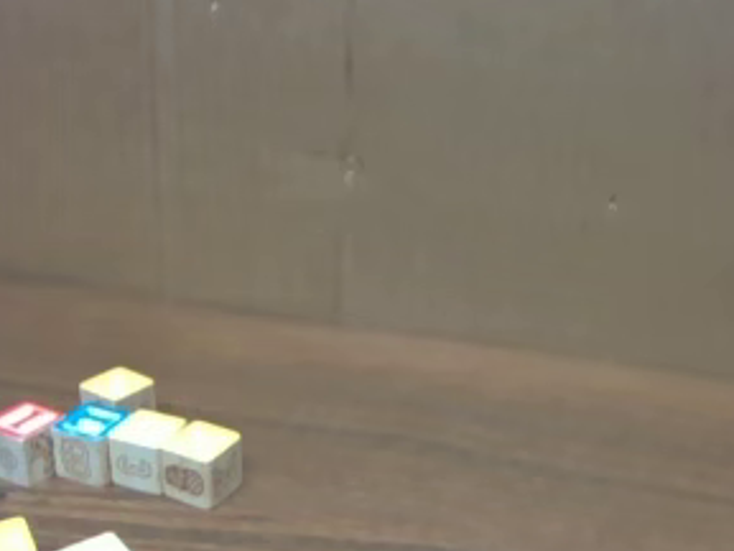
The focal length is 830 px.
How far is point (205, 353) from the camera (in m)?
0.584
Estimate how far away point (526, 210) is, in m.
0.591
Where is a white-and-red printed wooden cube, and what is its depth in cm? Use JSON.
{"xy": [19, 445], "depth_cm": 41.6}
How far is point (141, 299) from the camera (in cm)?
66.2
